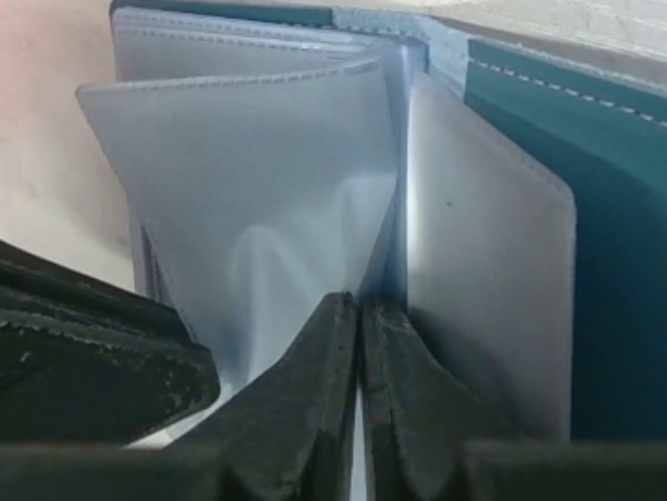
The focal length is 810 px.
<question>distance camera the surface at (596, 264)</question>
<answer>12.0 centimeters</answer>
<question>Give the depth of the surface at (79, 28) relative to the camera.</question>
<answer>19.3 centimeters</answer>
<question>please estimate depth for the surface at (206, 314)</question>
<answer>16.4 centimeters</answer>
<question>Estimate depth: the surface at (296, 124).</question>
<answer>13.9 centimeters</answer>
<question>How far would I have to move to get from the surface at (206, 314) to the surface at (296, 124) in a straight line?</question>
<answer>4.7 centimeters</answer>
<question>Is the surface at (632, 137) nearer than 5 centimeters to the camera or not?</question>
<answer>no</answer>
